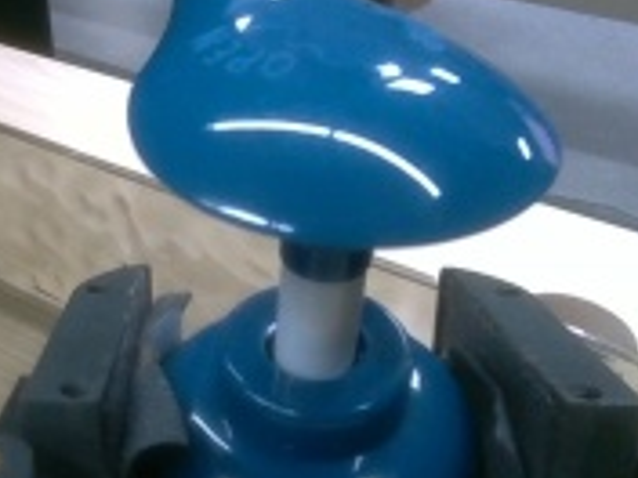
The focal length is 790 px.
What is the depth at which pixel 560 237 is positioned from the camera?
14.41 inches

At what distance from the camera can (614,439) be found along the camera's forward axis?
72 mm

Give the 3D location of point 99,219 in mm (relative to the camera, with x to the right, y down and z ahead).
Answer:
(-76, -7, 264)

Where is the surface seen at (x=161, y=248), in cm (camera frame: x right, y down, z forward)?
(-5.3, 0.3, 26.0)

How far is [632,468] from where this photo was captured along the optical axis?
73mm

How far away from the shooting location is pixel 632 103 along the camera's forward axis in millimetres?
1937

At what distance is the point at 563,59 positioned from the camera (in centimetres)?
210.6

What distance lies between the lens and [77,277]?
0.941ft

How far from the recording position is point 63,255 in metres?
0.284

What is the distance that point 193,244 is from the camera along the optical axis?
25.2cm

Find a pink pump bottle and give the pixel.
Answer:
(306,454)
